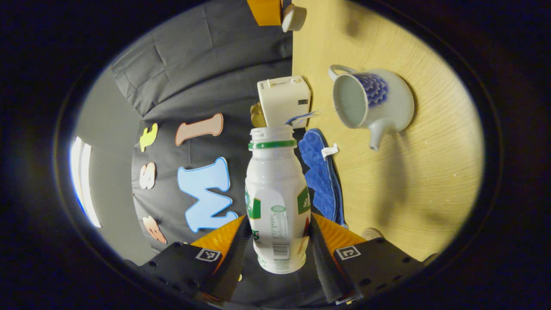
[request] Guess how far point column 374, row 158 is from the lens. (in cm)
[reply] about 19.3 centimeters
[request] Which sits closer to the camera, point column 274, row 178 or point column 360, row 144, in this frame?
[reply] point column 274, row 178
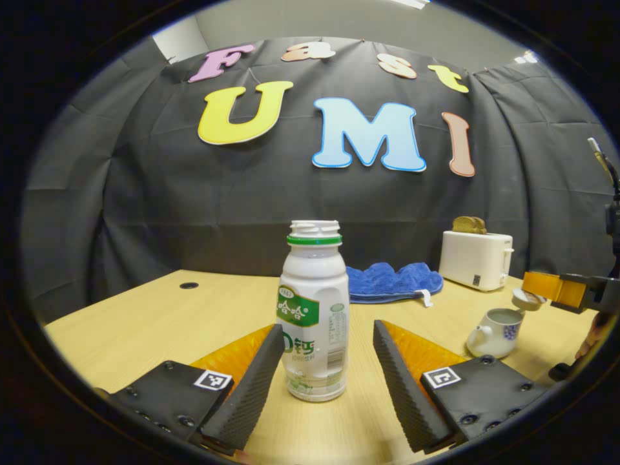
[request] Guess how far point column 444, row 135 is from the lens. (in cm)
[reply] about 58.4 centimeters
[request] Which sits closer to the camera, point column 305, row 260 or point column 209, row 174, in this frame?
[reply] point column 305, row 260
